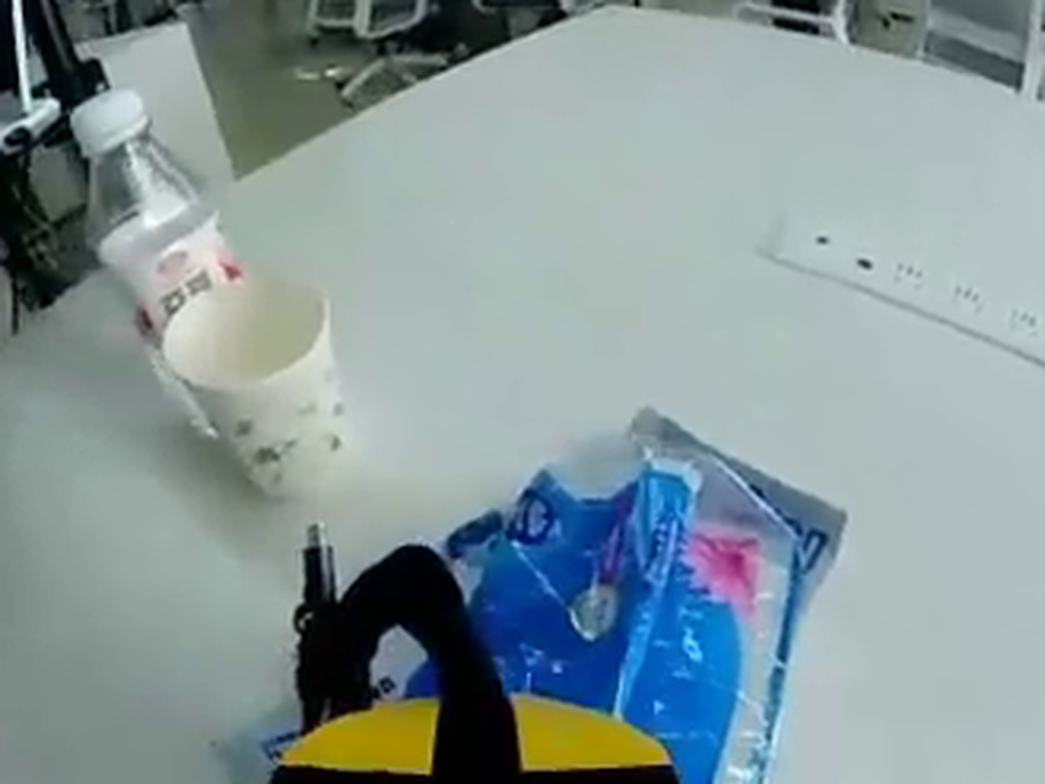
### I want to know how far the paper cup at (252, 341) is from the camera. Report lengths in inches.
It's roughly 11.1 in from the lens.

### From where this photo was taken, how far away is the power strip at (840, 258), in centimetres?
36.2 cm, roughly.

